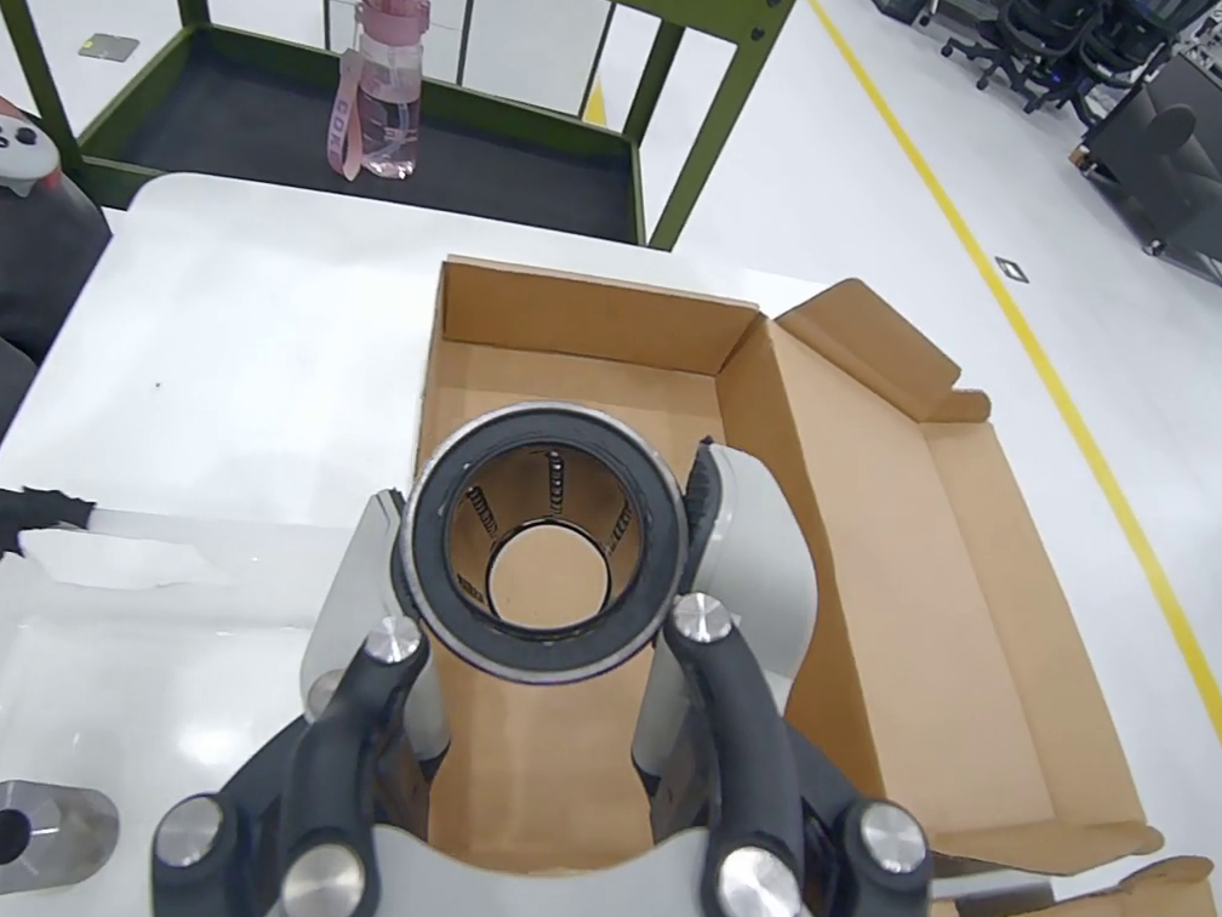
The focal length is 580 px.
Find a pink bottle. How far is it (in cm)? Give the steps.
Pixel: (373, 130)
Edges: (340, 73), (420, 81)
Span in the image = sqrt((420 - 340)^2 + (81 - 73)^2) = 80 px
True span: about 9.3 cm
Depth = focal length * true span / span in the image = 580 * 9.3 / 80 = 67.4 cm
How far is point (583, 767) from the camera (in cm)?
28.6
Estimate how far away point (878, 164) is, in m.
2.075
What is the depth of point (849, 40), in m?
2.718
